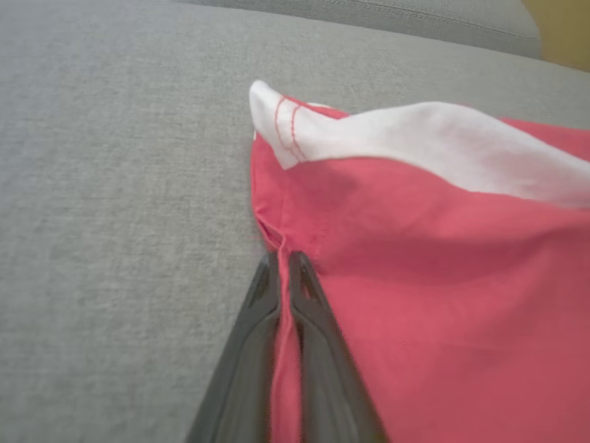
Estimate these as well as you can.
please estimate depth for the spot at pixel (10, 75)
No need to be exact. roughly 13 centimeters
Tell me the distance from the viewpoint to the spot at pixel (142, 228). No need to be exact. roughly 10 centimeters
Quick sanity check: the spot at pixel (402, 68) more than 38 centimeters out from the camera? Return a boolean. false
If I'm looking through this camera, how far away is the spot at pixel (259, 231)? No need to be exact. roughly 11 centimeters
